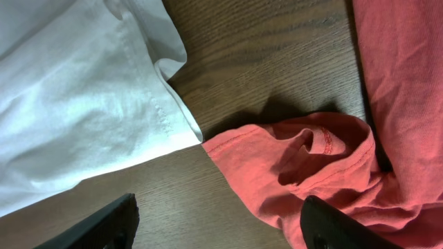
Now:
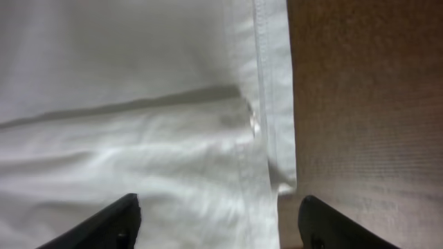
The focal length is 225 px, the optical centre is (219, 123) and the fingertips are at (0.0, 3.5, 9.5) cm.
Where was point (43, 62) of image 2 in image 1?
out of view
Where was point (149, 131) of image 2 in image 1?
[44, 56]
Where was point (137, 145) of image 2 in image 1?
[44, 75]
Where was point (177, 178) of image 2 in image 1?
[88, 91]
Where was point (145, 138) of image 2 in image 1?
[45, 64]
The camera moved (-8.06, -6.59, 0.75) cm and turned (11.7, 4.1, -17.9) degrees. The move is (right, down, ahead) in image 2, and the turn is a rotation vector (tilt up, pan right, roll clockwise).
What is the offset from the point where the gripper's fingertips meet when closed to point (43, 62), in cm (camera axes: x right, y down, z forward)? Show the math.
In image 1: out of view, so can't triangulate
Estimated depth ≈ 18.7 cm
Right of the camera ≈ -14.8 cm
Down from the camera ≈ -5.2 cm
From the fingertips = (right, down, depth) − fingertips = (-14.8, -5.2, 18.7) − (0.0, 3.5, 9.5) = (-14.8, -8.7, 9.2) cm
Would closing now pinch that exact spot? no
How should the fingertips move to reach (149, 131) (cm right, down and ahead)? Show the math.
In image 1: (44, 56)
Lens distortion: small
Corrected for the turn = (44, 56) rotated by (-11.7, -4.1, 17.9) degrees = (52, 49)
Parallax in x = 52 − 149 = -97 px
Pixels from centre = 52 − 219 = -167 px
Depth = (focal length × move right − pixels from centre × move ahead) / parallax = (225 × (-8.06) − (-167) × 0.75) / (-97) = (-1813.5 − (-125.25)) / (-97) = -1688.25 / (-97) = 17.4 cm
Right of the camera = (x − centre x) × depth / focal length = (149 − 219) × 17.4 / 225 = -5.4 cm
Down from the camera = (y − centre y) × depth / focal length = (131 − 123) × 17.4 / 225 = 0.6 cm
From the fingertips = (right, down, depth) − fingertips = (-5.4, 0.6, 17.4) − (0.0, 3.5, 9.5) = (-5.4, -2.9, 7.9) cm
Would closing now pinch that exact spot? no
